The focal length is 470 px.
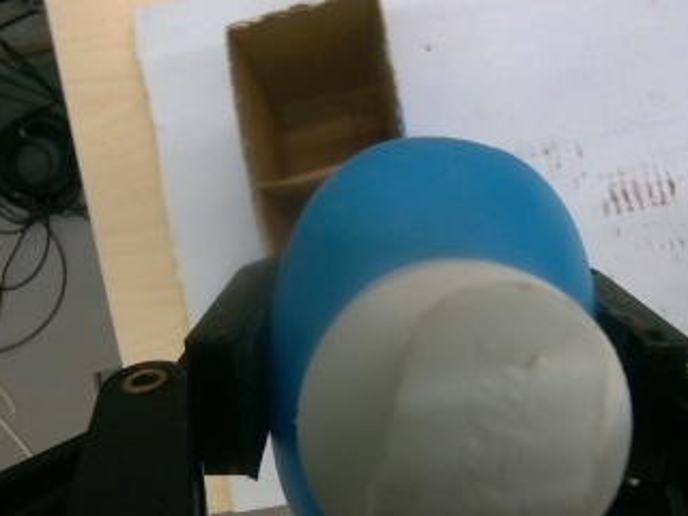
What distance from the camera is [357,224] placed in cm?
7.8

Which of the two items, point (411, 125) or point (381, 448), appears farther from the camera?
point (411, 125)

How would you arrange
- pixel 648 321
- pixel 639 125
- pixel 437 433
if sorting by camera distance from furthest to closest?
pixel 639 125, pixel 648 321, pixel 437 433

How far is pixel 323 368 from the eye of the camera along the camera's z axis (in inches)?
2.44

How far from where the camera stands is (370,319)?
0.061 meters

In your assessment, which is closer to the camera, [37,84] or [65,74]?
[65,74]

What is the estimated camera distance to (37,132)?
101.6 cm

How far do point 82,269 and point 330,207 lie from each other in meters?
1.097

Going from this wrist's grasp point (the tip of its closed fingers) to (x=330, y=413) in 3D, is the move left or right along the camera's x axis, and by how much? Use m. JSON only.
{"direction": "left", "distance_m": 0.018}

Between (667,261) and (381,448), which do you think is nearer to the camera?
(381,448)

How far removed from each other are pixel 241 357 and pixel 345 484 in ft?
0.087

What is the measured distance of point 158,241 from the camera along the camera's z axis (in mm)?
458

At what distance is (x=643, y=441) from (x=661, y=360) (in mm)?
14

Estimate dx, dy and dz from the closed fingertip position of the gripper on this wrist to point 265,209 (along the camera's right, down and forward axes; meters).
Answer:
(-0.064, -0.036, 0.175)

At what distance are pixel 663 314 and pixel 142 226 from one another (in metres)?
0.509

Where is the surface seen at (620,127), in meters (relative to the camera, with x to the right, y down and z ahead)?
(0.262, -0.124, 0.427)

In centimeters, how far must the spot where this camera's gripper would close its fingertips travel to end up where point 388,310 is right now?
5.2

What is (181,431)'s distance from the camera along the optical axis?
6.2 centimetres

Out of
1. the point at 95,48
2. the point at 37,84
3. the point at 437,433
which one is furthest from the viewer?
the point at 37,84

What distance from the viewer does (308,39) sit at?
323 mm

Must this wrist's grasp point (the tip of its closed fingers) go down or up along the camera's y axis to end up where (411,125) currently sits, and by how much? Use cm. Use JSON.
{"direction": "up", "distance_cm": 13.2}

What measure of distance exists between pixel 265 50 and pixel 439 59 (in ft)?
0.615

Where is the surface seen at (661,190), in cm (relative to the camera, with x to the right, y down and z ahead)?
(30.3, -6.5, 42.7)

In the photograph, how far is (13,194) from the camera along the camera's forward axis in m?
1.016

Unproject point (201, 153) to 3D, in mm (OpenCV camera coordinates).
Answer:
(-133, -98, 442)

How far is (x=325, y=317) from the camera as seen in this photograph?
0.076 meters

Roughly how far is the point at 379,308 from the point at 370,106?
0.397 metres
